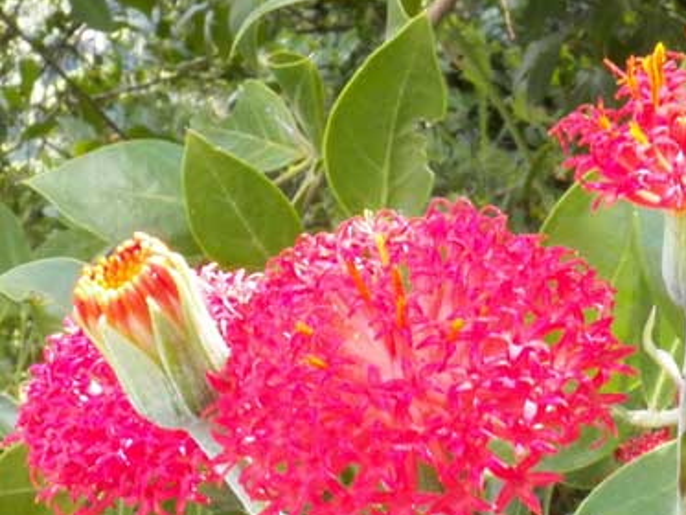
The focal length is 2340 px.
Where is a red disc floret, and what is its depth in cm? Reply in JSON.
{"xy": [412, 381], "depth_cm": 29.5}
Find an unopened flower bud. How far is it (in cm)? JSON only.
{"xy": [151, 328], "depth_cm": 29.5}
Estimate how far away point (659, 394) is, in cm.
38.2
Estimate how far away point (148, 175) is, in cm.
41.2
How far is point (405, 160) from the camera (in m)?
0.392
